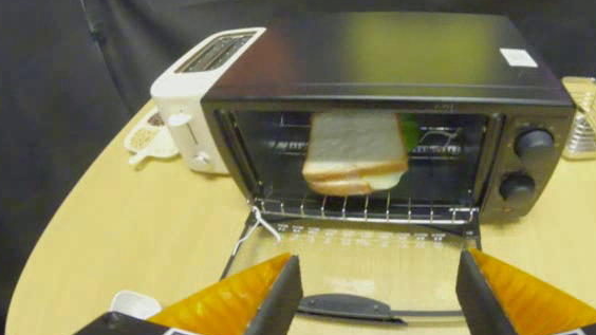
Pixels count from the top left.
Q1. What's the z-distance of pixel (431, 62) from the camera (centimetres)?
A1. 26.0 centimetres

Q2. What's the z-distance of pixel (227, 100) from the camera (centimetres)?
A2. 28.0 centimetres

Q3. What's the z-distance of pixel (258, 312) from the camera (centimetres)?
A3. 11.1 centimetres

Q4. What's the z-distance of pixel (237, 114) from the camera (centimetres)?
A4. 31.8 centimetres

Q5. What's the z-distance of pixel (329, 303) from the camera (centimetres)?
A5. 29.6 centimetres

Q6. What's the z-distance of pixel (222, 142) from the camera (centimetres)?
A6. 32.8 centimetres

